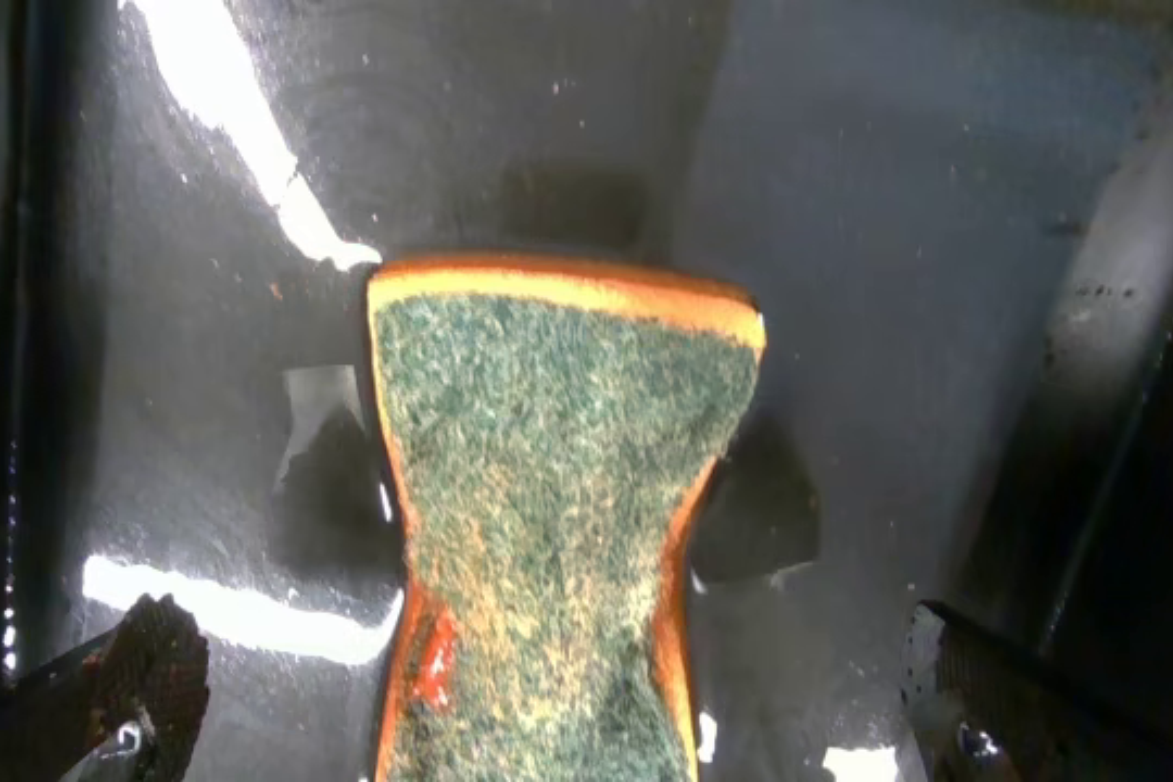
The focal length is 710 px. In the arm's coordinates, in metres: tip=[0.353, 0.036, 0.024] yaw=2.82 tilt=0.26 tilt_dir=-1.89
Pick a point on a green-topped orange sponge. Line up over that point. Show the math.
Green-topped orange sponge: pixel (552, 522)
Where the gripper would land: (547, 622)
Error right in the image ≈ 0.000 m
Error up in the image ≈ 0.015 m
Image right, in the arm's axes = (cos(yaw), sin(yaw)) = (cos(2.82), sin(2.82)) = (-0.949, 0.316)
Image up, in the arm's axes = (-sin(yaw), cos(yaw)) = (-0.316, -0.949)
Move = error right × image right + error up × image up = 0.000 × (-0.949, 0.316) + 0.015 × (-0.316, -0.949) = (-0.005, -0.014) m
New position = tip + move = (0.353, 0.036) + (-0.005, -0.014) = (0.348, 0.022) m
Distance to move = √((-0.005)² + (-0.014)²) = 0.015 m
Lined up to begin with (within 0.02 m)? 0.015 < 0.02, so yes
